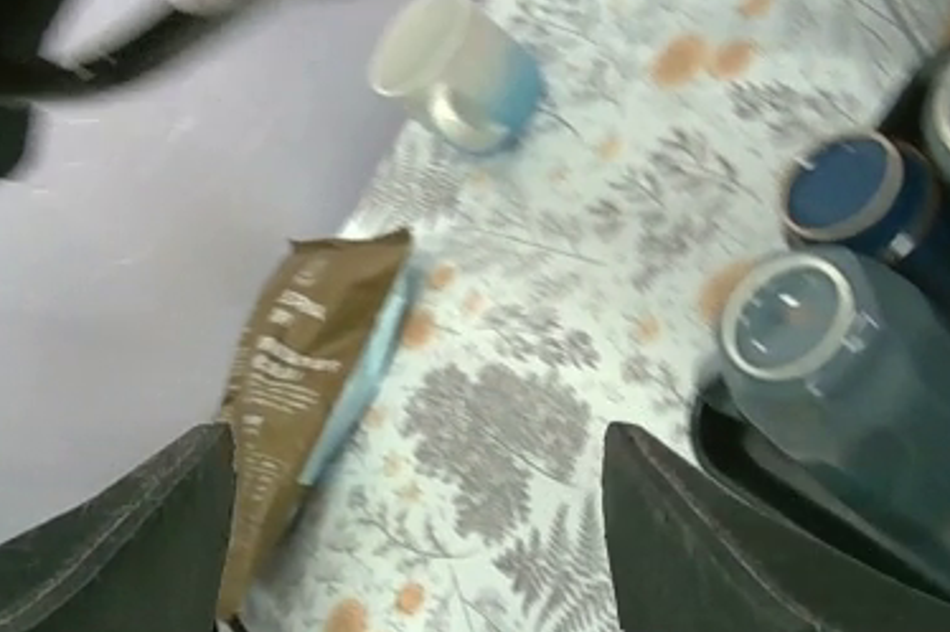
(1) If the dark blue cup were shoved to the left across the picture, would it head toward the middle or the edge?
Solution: the middle
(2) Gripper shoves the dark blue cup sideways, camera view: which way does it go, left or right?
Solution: right
